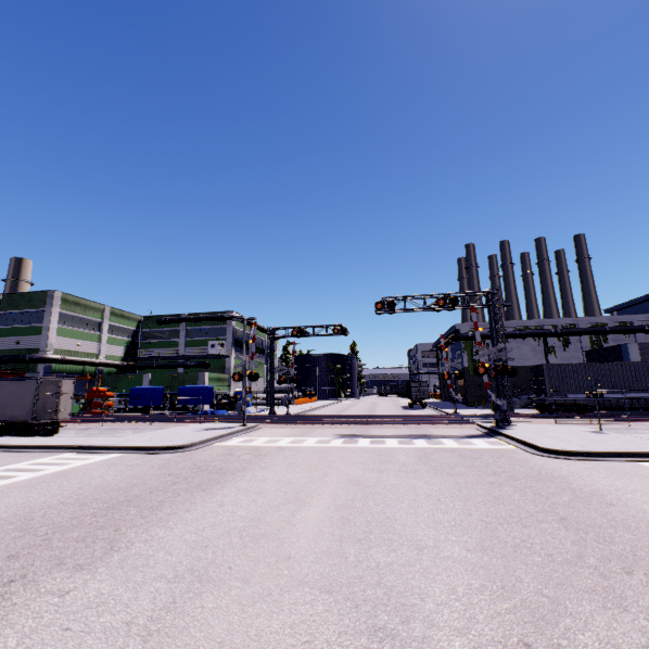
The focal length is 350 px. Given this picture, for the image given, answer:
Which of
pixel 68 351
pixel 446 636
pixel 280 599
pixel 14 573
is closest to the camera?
pixel 446 636

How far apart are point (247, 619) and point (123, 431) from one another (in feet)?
83.0

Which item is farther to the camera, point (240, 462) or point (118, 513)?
point (240, 462)

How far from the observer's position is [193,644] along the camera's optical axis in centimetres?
378

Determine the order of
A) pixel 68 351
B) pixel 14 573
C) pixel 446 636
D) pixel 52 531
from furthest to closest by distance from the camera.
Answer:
pixel 68 351, pixel 52 531, pixel 14 573, pixel 446 636

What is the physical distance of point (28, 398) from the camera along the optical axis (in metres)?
21.6

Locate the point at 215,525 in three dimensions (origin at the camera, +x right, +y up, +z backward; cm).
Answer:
(-223, -412, -708)

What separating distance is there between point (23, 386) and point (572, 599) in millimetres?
28316

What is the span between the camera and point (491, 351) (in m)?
21.7

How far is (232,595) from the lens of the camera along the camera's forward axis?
4668mm

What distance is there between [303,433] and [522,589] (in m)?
17.9

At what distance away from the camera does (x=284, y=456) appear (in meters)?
14.4

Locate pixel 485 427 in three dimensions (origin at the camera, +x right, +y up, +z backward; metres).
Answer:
(9.92, -6.39, -21.70)

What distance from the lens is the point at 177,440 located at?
17.8m

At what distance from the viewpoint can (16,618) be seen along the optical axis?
422 cm

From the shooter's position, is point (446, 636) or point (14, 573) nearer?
point (446, 636)

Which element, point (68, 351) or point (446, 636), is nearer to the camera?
point (446, 636)

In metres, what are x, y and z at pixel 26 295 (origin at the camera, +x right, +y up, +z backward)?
(-37.11, 3.45, -42.46)

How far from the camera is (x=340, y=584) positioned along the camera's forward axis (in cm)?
491

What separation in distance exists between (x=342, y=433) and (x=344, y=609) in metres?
17.5

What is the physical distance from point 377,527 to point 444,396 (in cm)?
5826

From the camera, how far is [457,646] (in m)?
3.73

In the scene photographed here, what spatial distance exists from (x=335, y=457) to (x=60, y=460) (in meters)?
11.4
